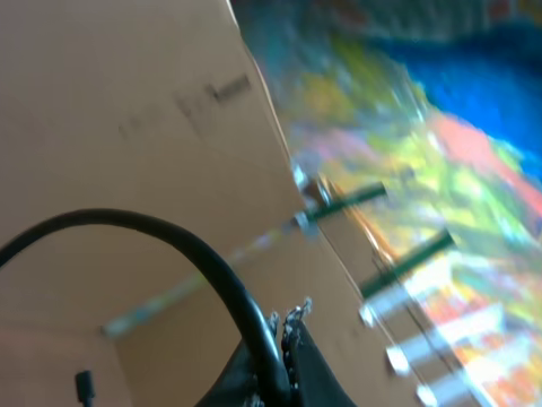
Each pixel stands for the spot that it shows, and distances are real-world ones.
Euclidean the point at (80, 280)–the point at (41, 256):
6.3 inches
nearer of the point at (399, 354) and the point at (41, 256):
The point at (41, 256)
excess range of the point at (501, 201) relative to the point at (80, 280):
10.5 inches
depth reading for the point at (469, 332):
40.0 inches
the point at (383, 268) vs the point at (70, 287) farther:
The point at (383, 268)
